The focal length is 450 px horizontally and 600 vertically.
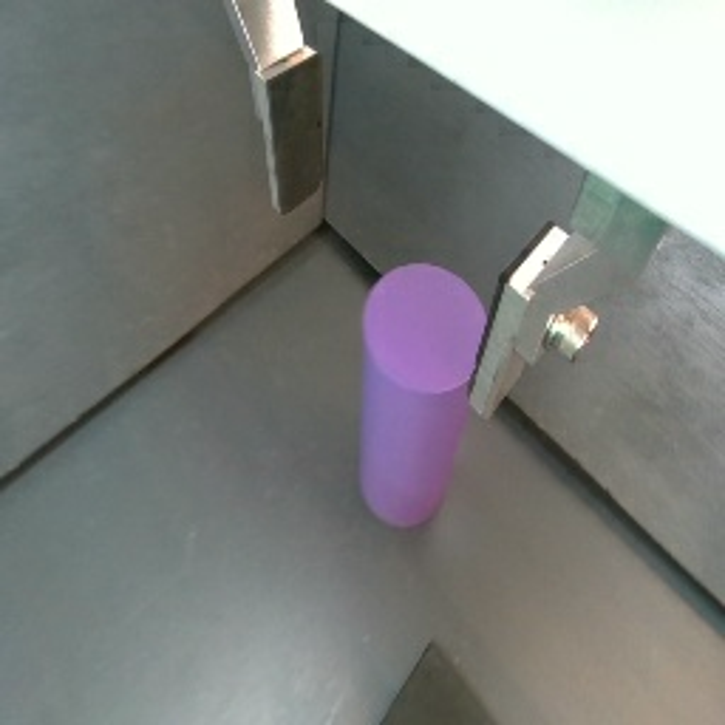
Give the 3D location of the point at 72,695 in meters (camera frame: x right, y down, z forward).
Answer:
(-0.131, 0.115, 0.204)

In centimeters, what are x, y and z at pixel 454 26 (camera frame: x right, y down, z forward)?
(1.7, -4.3, 7.5)

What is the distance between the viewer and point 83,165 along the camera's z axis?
0.26 metres

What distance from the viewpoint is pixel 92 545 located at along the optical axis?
0.23 metres

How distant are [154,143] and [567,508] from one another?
296mm

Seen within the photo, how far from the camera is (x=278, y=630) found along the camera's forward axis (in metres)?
0.22

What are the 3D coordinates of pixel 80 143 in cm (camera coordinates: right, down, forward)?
(-15.8, -9.7, 25.4)

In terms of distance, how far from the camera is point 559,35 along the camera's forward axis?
0.07m

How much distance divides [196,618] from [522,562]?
0.557 feet

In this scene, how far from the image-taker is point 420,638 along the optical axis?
0.22m

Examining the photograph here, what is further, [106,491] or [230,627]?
[106,491]

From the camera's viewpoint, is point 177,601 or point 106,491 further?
point 106,491

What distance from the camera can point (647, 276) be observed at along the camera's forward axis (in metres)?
0.23

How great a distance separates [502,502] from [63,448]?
0.26 meters

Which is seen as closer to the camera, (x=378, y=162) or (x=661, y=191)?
(x=661, y=191)

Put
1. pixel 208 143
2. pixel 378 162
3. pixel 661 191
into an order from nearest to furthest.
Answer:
pixel 661 191 < pixel 208 143 < pixel 378 162

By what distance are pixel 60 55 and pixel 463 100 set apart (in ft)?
0.78

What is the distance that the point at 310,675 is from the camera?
21.0 cm

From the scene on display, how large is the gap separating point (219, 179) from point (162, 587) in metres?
0.19

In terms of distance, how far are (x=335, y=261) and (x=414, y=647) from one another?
0.670 feet

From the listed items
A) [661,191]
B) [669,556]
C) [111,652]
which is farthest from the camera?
[669,556]

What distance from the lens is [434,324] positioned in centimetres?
17.6

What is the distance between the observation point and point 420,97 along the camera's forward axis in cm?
29.8
